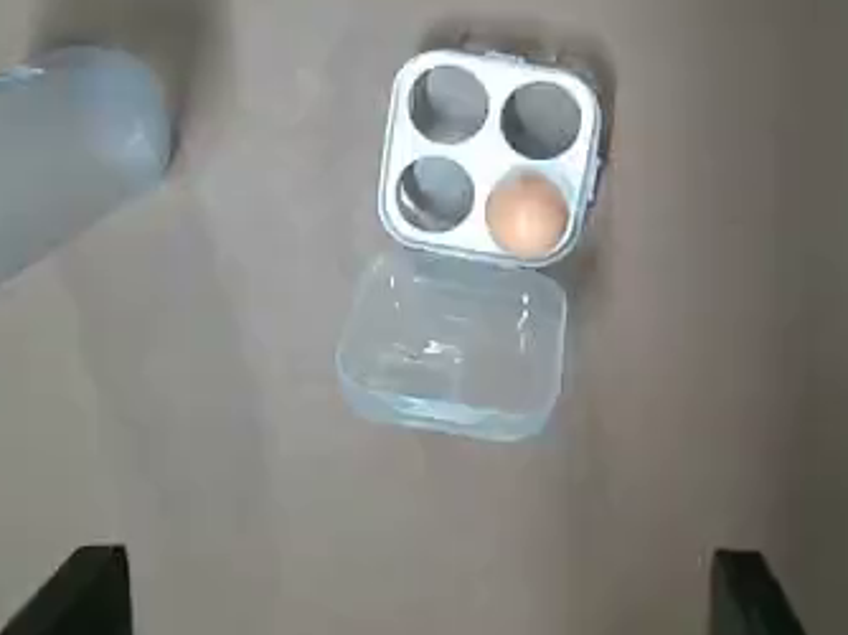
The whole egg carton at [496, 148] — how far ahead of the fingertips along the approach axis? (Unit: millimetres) Projected onto the approach axis, the distance from the fingertips to the whole egg carton at [496, 148] comes to 352 millimetres.
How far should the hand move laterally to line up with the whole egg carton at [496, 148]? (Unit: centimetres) Compared with the fingertips, the whole egg carton at [496, 148] sits off to the side by 1.1 centimetres right.
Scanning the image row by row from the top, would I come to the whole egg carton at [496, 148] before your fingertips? Yes.
